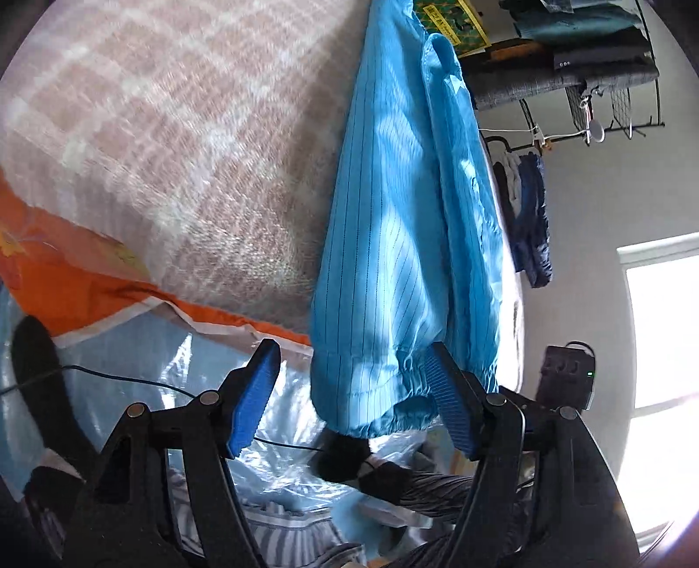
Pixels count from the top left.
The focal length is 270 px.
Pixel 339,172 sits 12.5 centimetres from the camera.
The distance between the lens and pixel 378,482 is 39.4 centimetres.
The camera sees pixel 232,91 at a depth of 9.3 centimetres.
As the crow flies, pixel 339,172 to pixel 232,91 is 6.8 centimetres.
